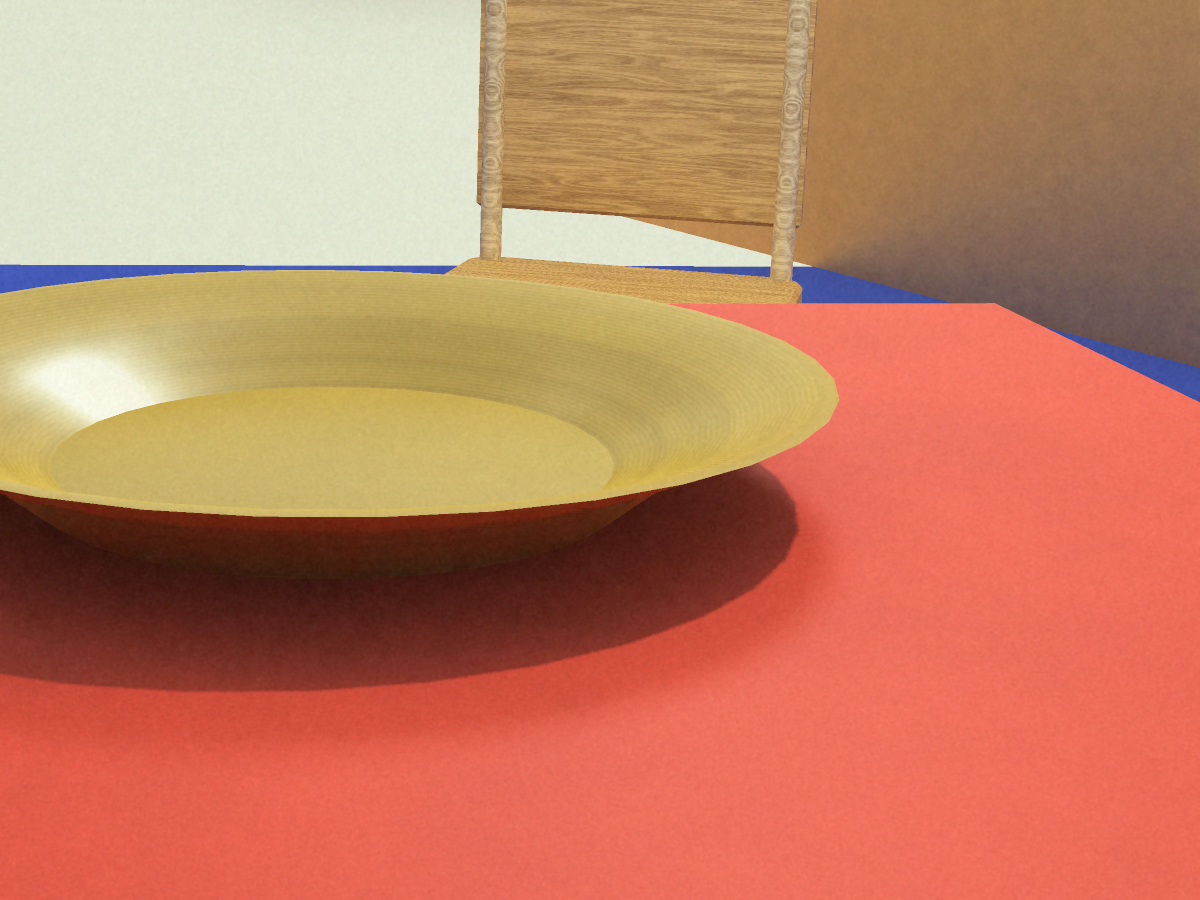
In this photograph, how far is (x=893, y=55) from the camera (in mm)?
4708

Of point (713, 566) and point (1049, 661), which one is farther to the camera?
point (713, 566)

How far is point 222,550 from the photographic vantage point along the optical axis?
0.241 metres

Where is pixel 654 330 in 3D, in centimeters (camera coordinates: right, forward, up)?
(1.0, 33.7, 2.2)

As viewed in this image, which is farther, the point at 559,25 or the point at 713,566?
the point at 559,25

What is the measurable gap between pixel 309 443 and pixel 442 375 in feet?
0.149

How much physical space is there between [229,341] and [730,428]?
107 millimetres

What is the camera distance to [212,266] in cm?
470.2

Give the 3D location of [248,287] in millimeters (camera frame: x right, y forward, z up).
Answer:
(-69, 355, 32)

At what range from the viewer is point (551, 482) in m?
0.284

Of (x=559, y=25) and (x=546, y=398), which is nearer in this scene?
(x=546, y=398)

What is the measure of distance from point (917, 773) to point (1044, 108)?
4.318m

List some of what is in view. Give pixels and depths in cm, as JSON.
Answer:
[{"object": "plate", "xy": [373, 415], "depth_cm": 31.8}]

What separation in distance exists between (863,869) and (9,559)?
5.26 inches

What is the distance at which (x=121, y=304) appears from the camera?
0.340 metres

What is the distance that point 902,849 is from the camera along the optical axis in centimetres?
18.2

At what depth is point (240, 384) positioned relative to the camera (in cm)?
33.2

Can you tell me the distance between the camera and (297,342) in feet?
1.131
